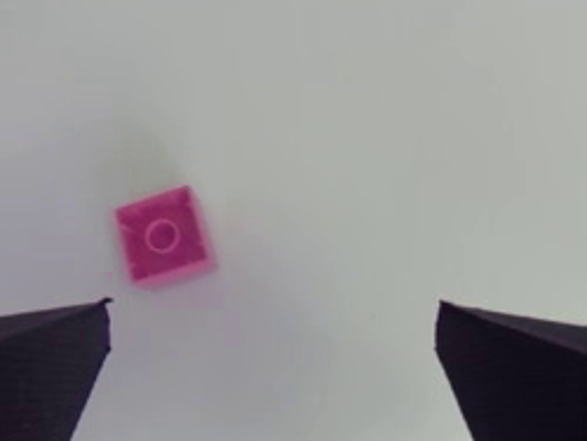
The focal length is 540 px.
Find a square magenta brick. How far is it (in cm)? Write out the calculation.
Pixel: (167, 252)
Opposite edges: (124, 251), (203, 226)
Apparent size = sqrt((203 - 124)^2 + (251 - 226)^2) = 83 px
Actual size: about 3.3 cm
Depth = focal length * actual size / apparent size = 540 * 3.3 / 83 = 21.5 cm
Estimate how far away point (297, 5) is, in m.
0.256
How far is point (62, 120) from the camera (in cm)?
24.4
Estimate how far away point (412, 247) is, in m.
0.214
